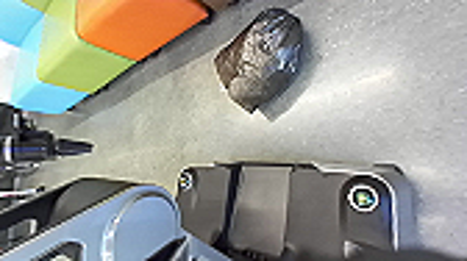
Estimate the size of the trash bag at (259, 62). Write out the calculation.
Physical size ≈ 33.3 cm
Edge pixels: (229, 91), (300, 25)
Apparent size = sqrt((300 - 229)^2 + (91 - 25)^2) = 97 px
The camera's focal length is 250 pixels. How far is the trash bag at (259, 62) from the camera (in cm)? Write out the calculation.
Depth = focal length * physical size / apparent size = 250 * 33.3 / 97 = 85.8 cm
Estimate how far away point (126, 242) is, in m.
0.274
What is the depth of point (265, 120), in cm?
101.7
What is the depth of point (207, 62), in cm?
127.7
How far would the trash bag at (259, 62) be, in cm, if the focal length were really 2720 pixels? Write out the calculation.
Depth = focal length * physical size / apparent size = 2720 * 33.3 / 97 = 933.8 cm
